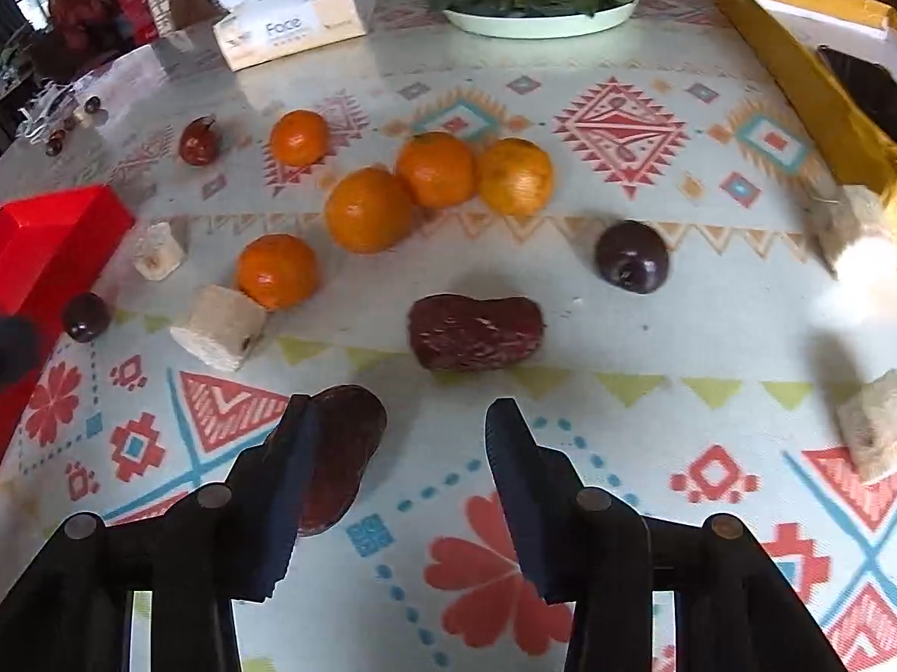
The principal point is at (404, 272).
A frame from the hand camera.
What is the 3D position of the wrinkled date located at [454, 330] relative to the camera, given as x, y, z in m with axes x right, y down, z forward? 0.017, 0.013, 0.142
